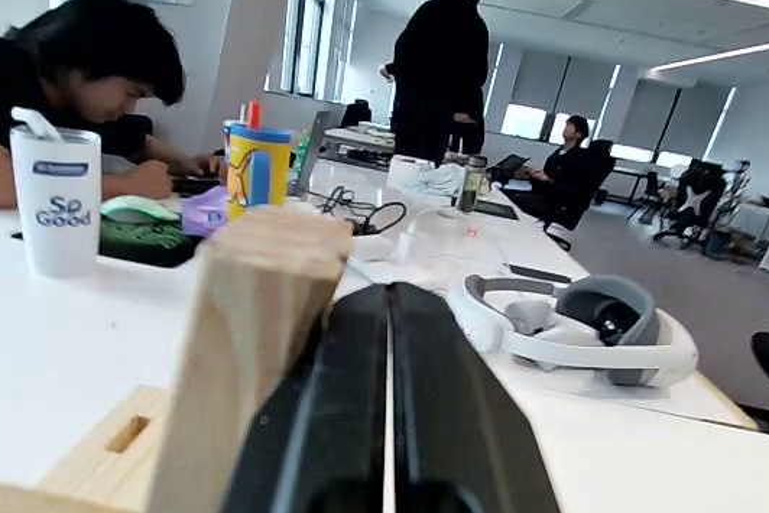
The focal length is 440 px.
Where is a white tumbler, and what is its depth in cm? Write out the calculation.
Location: (57, 174)
Edge pixels: (55, 140), (55, 276)
Span in the image = 276 - 140 = 136 px
True span ≈ 16.0 cm
Depth = focal length · true span / span in the image = 440 · 16.0 / 136 = 51.8 cm
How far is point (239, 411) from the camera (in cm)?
8.2
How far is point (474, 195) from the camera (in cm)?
138.8
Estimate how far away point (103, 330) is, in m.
0.439
